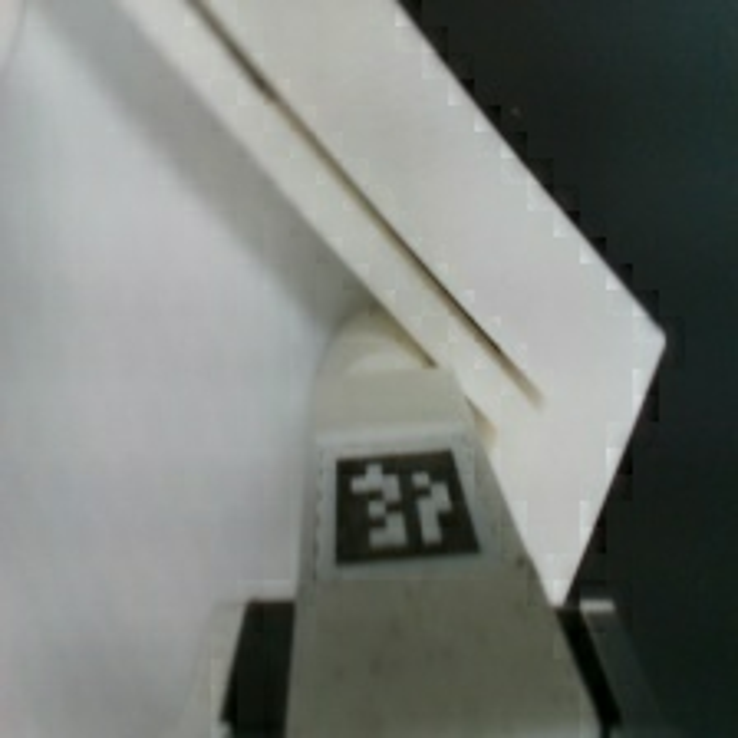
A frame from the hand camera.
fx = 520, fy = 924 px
the point at (80, 581) observed depth (cm): 14.2
the point at (505, 482) observed depth (cm): 11.8
the point at (265, 518) observed depth (cm): 14.3
the point at (686, 219) observed depth (cm): 14.1
